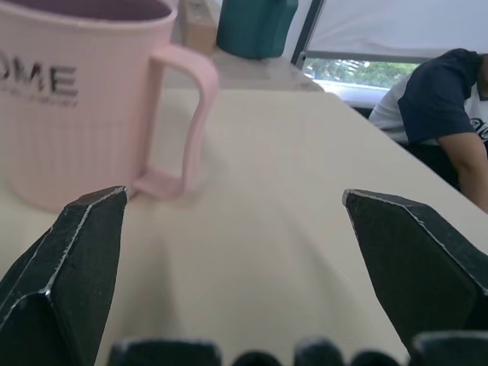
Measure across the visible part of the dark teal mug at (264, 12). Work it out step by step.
Physical span: about 9.2 cm
Edge pixels: (221, 5), (292, 17)
Span in the image = sqrt((292 - 221)^2 + (17 - 5)^2) = 72 px
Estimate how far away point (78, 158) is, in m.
0.15
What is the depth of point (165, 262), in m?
0.15
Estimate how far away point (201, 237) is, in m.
0.17
